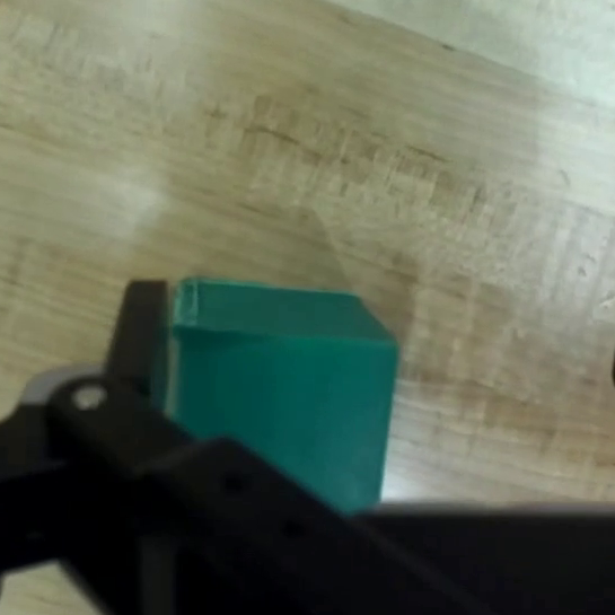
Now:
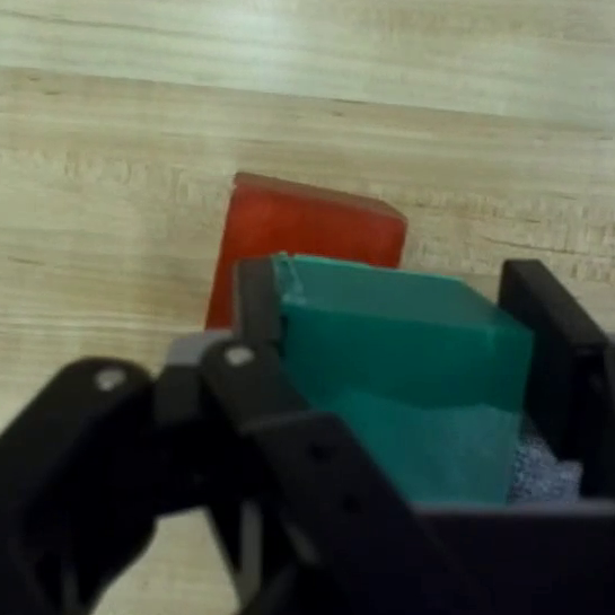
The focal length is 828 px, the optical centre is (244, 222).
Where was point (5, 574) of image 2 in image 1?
on the gripper
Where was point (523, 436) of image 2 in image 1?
moved
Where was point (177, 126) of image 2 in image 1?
out of view
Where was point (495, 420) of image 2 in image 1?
moved
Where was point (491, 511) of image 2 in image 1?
on the gripper
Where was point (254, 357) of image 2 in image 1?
on the gripper
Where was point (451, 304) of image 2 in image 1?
moved
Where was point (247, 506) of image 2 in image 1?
on the gripper
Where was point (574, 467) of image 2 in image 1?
on the gripper
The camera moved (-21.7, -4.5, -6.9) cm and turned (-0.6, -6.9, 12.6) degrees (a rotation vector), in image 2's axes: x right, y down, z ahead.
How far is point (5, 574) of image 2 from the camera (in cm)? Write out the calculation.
In image 1: it moves with the camera, so can't triangulate
Estimated depth ~ 8.2 cm
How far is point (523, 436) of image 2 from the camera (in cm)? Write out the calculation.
In image 1: it moved, so can't triangulate
Estimated depth ~ 15.5 cm
